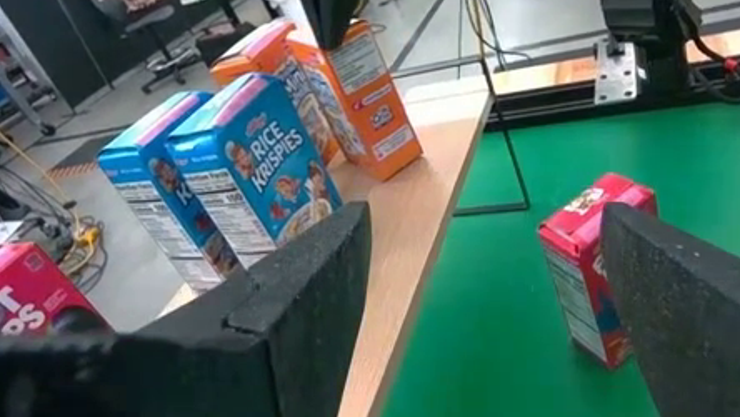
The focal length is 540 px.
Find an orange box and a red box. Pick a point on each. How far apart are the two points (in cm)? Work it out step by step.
Orange box: pixel (350, 77), depth: about 40.3 cm
Red box: pixel (569, 232), depth: about 34.6 cm
Difference across the image: about 18.2 cm
Depth difference = 40.3 - 34.6 = 5.7 cm
Straight-line distance = sqrt(difference across the image^2 + depth difference^2) = sqrt(18.2^2 + 5.7^2) = 19.1 cm
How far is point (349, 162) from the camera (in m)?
0.469
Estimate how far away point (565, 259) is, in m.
0.350
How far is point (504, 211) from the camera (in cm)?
58.4
